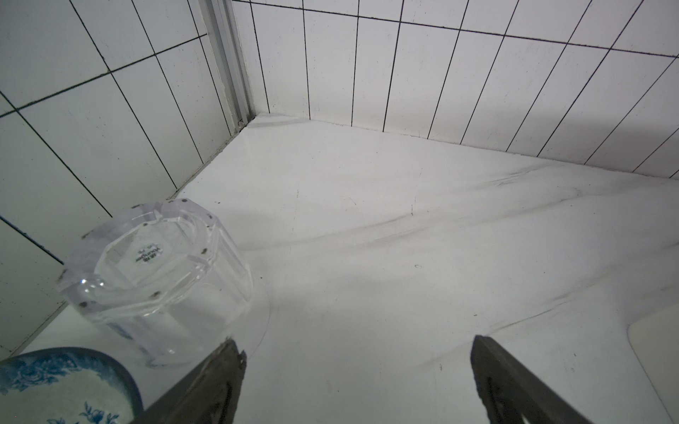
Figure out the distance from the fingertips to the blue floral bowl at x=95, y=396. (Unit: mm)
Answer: 143
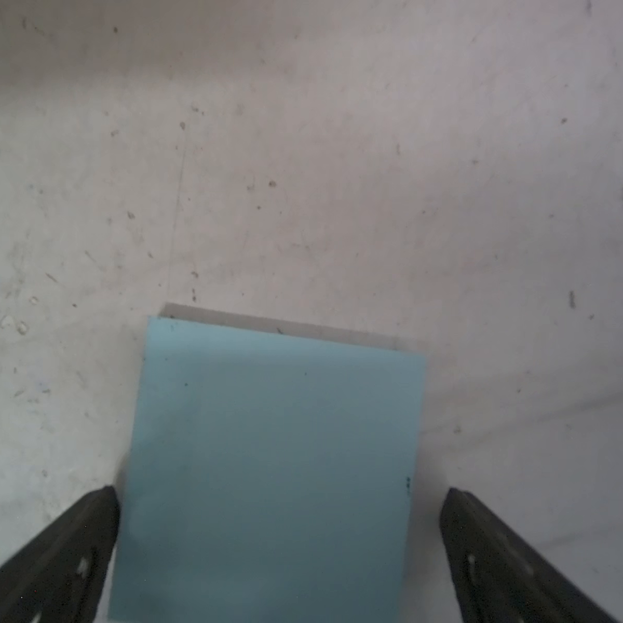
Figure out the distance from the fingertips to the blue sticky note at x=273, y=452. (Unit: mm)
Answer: 15
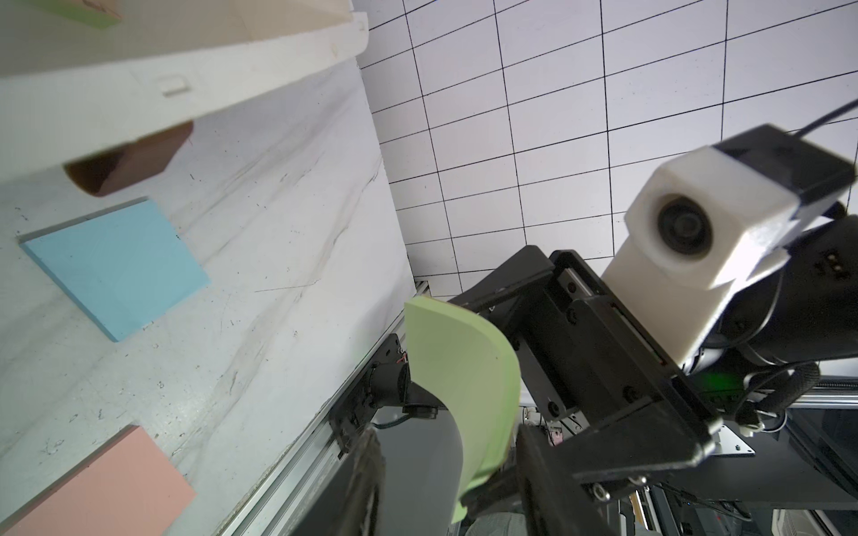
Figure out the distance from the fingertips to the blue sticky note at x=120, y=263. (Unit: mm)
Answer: 282
